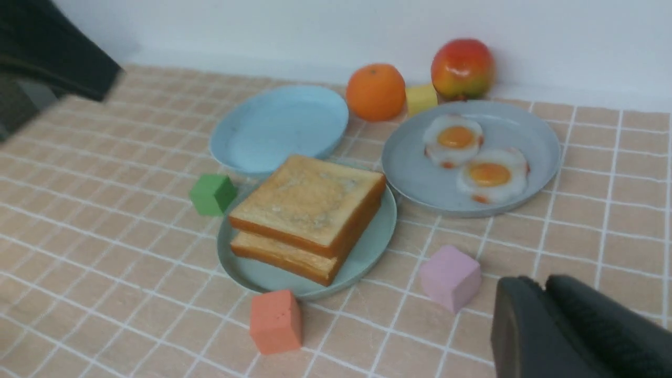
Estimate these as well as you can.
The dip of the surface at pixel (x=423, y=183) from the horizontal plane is 2°.
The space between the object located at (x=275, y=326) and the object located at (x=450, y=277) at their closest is 10.6 cm.
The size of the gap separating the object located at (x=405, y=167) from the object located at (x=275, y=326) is 16.3 cm.
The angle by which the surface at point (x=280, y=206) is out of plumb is 86°.
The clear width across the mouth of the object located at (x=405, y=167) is 18.0 cm.
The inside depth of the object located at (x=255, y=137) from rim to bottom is 1.7 cm.
